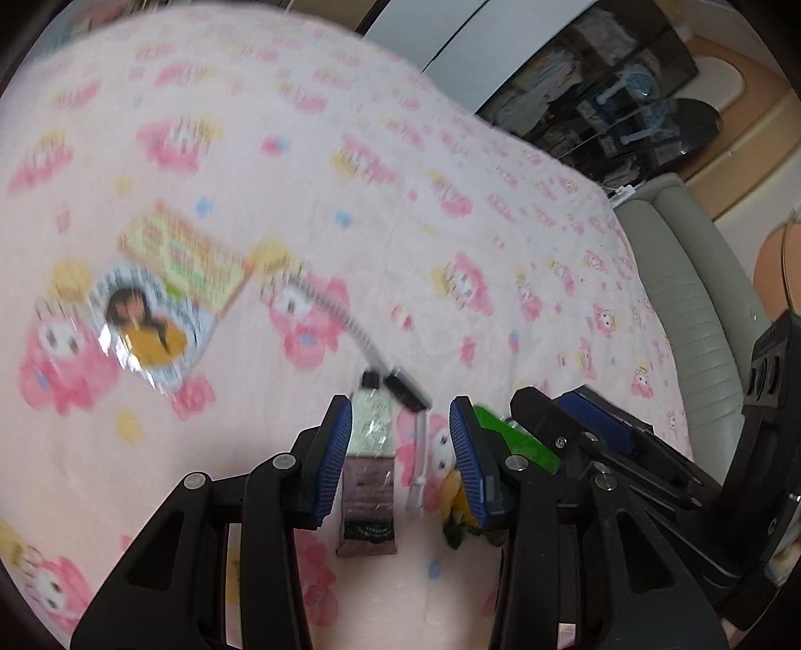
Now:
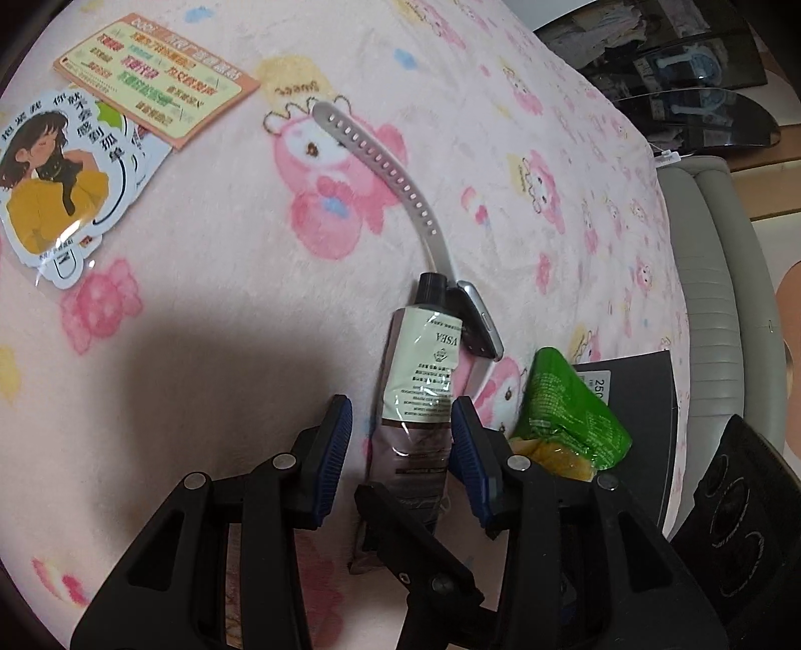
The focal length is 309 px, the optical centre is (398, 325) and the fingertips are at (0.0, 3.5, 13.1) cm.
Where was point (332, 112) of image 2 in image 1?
[298, 280]
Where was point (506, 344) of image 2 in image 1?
[436, 405]
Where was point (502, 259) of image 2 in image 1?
[427, 349]
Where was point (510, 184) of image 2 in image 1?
[433, 291]
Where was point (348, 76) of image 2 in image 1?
[305, 247]
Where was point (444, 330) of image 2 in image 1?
[377, 402]
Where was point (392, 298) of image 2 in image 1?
[347, 386]
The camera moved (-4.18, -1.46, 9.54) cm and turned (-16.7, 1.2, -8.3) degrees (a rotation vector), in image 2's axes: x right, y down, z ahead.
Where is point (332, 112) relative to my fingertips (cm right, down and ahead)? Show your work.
In image 1: (298, 280)
Lens distortion: too large to triangulate
Estimated depth ≈ 11.4 cm
Right of the camera ≈ -3.0 cm
Down from the camera ≈ -9.8 cm
From the fingertips = (right, down, depth) - fingertips = (-3.0, -9.8, 11.4) - (0.0, 3.5, 13.1) = (-3.0, -13.3, -1.7) cm
Between the fingers? no
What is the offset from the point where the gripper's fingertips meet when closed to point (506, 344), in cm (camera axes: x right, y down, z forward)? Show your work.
In image 1: (436, 405)
Lens distortion: small
Corrected for the turn = (436, 405) rotated by (16.7, -1.2, 8.3) degrees = (423, 317)
Disparity in x = 423 - 506 = -83 px
Pixels from centre = 423 - 398 = 25 px
Depth = (focal length × move right - pixels from centre × move ahead) / disparity = (309 × (-4.18) - 25 × 9.54) / (-83) = (-1291.62 - 238.5) / (-83) = -1530.12 / (-83) = 18.4 cm
Right of the camera ≈ 6.8 cm
Down from the camera ≈ 1.2 cm
From the fingertips = (right, down, depth) - fingertips = (6.8, 1.2, 18.4) - (0.0, 3.5, 13.1) = (6.8, -2.3, 5.3) cm
Between the fingers? no
